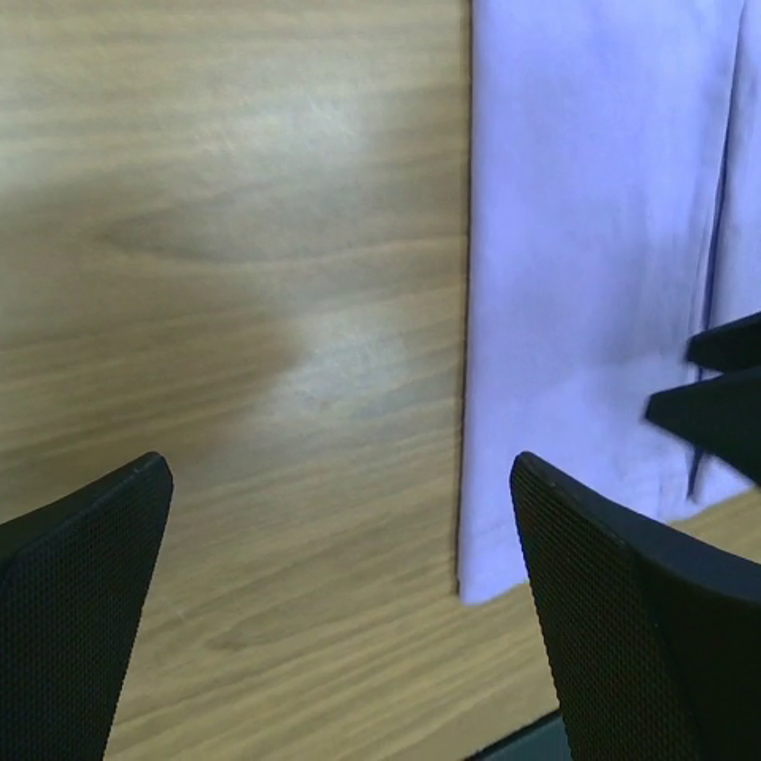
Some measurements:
How far ahead of the fingertips is the purple cloth located at (606, 175), measured along the gripper's pointing direction in m?
Answer: 0.129
In this picture, the purple cloth located at (606, 175) is left of the gripper or right?
Answer: right
